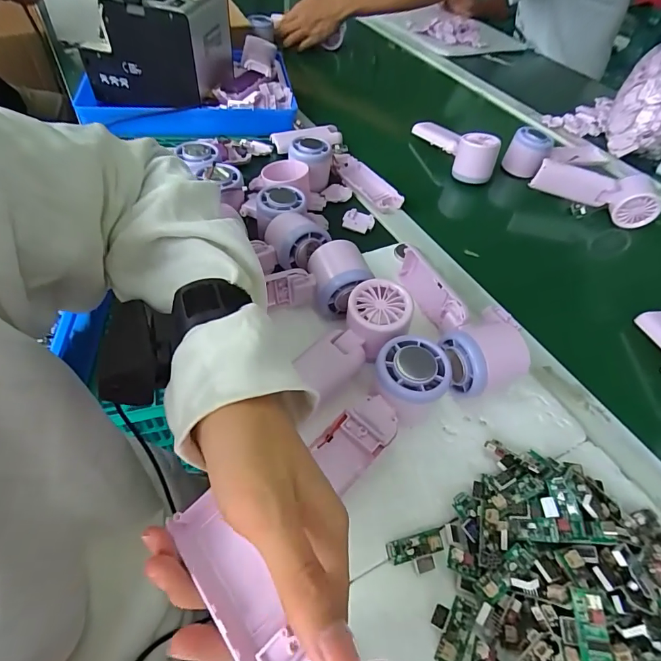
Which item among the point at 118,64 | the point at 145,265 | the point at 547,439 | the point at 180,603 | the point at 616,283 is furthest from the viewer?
the point at 616,283

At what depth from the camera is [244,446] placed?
17.6 cm

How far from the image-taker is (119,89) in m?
0.58

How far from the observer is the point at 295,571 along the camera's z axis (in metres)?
0.15

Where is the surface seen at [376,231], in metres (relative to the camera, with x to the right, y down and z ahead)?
(0.056, -0.123, 0.501)

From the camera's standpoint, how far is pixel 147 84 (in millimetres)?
574

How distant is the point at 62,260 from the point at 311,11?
0.79 m

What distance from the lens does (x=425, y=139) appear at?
648mm

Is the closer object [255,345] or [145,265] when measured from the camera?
[255,345]

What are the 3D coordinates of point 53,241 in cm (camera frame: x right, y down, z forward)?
(-15.9, -5.1, 22.5)

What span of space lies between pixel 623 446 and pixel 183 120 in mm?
651

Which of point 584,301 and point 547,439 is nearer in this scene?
point 547,439

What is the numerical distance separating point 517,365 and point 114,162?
331 millimetres

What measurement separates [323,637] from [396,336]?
21.2 centimetres

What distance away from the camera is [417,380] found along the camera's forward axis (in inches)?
11.61

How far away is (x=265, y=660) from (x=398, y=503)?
0.15m

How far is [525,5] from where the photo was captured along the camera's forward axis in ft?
2.98

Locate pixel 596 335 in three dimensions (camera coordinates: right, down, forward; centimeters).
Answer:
(52.8, 1.1, 82.1)

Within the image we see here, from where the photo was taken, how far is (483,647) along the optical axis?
0.748 ft

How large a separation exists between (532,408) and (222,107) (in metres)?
0.56

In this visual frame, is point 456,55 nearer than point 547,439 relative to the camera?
No

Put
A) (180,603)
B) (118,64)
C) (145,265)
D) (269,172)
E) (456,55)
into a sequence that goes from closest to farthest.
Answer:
(180,603) < (145,265) < (269,172) < (118,64) < (456,55)

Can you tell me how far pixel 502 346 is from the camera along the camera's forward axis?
0.33 metres
